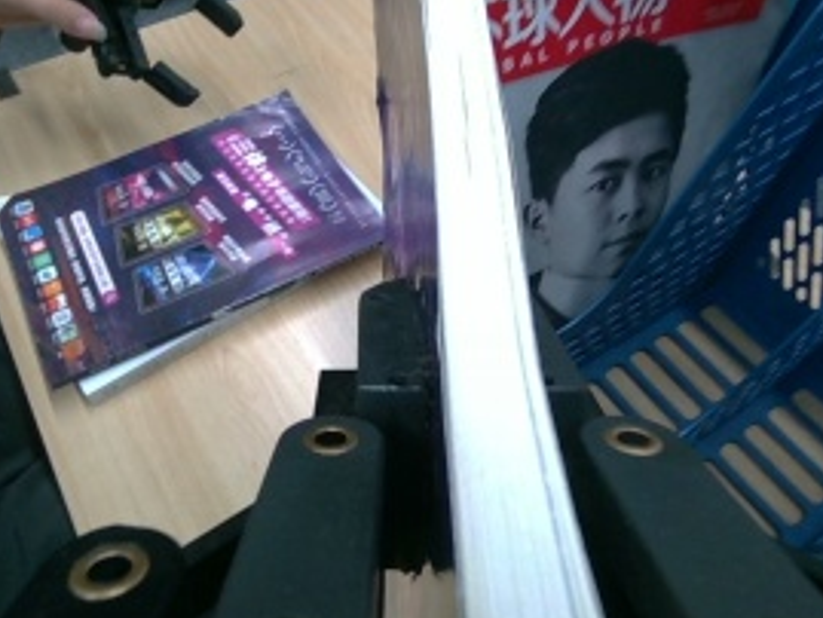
Operator: wondering how long the magazine at <157, 240> is
(Unit: m) Roughly is fine. Just the number.
Robot: 0.26
Operator: How far away from the viewer does the magazine at <157, 240> sit? (Unit: m) Roughly is fine. Just the number.
Robot: 0.50
